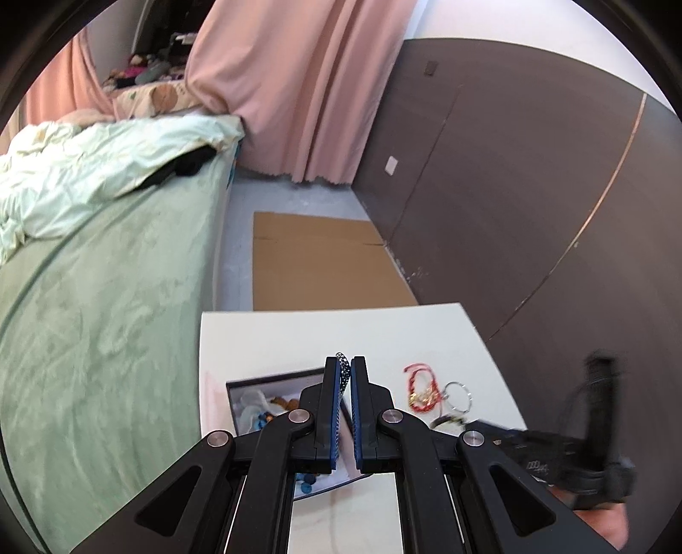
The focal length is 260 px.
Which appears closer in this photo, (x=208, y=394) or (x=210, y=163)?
(x=208, y=394)

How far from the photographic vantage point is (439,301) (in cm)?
100.9

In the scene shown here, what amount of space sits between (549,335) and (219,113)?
5.702 ft

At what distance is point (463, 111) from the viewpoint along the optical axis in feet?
2.553

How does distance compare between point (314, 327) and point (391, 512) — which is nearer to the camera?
point (391, 512)

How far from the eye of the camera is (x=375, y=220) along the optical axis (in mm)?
1493

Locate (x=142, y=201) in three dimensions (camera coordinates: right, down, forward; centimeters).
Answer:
(-45.0, -21.3, 43.5)

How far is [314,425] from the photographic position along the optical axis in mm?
75

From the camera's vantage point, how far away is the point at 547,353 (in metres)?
0.563

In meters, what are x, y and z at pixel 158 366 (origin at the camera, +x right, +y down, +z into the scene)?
(-0.217, 0.083, 0.247)

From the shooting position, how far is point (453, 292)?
94.0 centimetres

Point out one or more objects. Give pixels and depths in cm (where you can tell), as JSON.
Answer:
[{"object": "green cover", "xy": [107, 298]}, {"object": "dark wall panel", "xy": [533, 213], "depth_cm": 59.7}, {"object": "silver chain necklace", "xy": [342, 359]}, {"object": "open black jewelry box", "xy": [273, 379], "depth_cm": 23.1}]

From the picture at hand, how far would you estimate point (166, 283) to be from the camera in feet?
1.076

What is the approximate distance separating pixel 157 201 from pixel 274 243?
2.342 ft

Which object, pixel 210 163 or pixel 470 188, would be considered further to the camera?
pixel 470 188

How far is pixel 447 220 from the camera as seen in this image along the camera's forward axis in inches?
37.39

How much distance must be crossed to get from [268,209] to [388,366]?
1.238 metres

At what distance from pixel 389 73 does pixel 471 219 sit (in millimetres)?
1139
